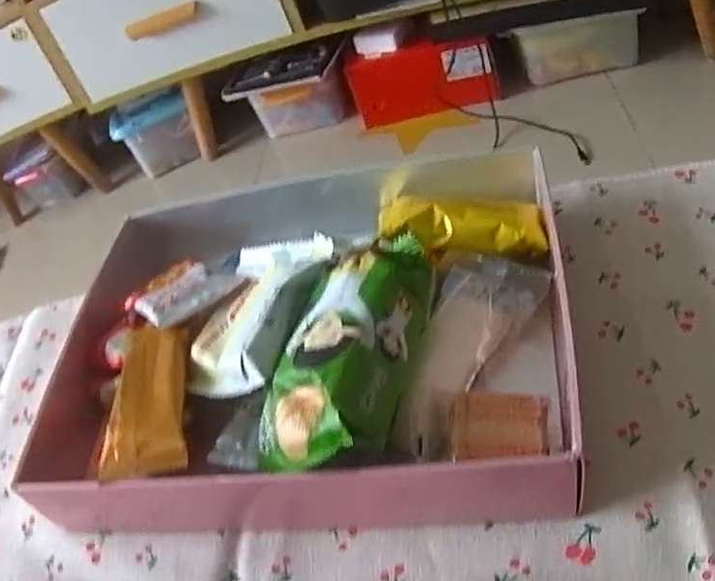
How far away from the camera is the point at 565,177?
92.8 cm

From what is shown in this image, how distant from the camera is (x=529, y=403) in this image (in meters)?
0.28

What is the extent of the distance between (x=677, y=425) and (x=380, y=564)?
13.8 centimetres

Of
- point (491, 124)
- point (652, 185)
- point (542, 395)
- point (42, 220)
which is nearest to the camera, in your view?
point (542, 395)

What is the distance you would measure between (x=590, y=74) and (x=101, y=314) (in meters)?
0.96

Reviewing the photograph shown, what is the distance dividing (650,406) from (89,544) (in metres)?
0.27

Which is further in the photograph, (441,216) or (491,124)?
(491,124)

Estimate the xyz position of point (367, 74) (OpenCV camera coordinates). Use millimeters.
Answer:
(16, -337, 1078)

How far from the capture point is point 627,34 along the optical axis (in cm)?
104.6

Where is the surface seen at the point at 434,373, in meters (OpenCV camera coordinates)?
(0.033, 0.035, 0.305)

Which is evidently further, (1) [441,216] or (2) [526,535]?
(1) [441,216]

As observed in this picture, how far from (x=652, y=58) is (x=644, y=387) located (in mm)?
986

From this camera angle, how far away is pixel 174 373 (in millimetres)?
314

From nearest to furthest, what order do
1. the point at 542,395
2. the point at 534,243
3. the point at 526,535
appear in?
the point at 526,535 → the point at 542,395 → the point at 534,243

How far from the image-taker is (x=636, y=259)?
35.1 centimetres

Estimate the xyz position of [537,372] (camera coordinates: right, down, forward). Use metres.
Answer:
(0.081, 0.036, 0.316)

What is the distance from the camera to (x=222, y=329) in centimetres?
33.1

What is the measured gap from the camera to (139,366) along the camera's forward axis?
0.33m

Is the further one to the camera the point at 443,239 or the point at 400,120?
the point at 400,120

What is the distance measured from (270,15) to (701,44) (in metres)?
0.71

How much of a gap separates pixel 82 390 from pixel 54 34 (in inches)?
34.86

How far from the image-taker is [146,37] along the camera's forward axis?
104.1 centimetres

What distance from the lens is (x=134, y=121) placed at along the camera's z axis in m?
1.19
